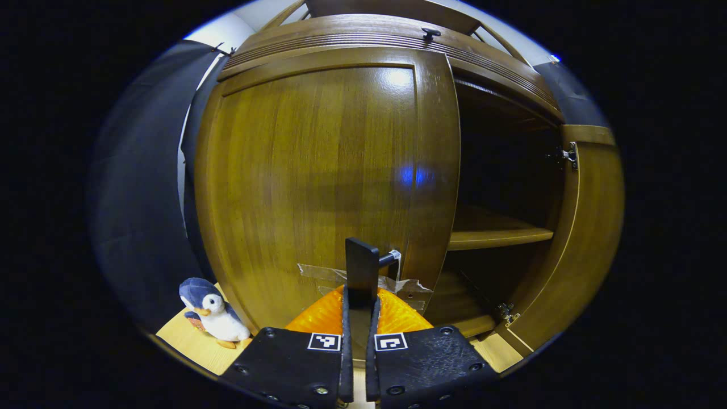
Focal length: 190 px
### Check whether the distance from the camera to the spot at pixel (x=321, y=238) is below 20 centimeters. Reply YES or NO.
YES.

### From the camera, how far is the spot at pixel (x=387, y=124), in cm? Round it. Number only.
12

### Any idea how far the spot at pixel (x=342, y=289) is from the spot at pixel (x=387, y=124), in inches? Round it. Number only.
6

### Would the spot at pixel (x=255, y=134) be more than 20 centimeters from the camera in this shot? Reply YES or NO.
NO.

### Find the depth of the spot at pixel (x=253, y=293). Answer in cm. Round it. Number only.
18

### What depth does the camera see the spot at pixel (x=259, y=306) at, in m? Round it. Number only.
0.18

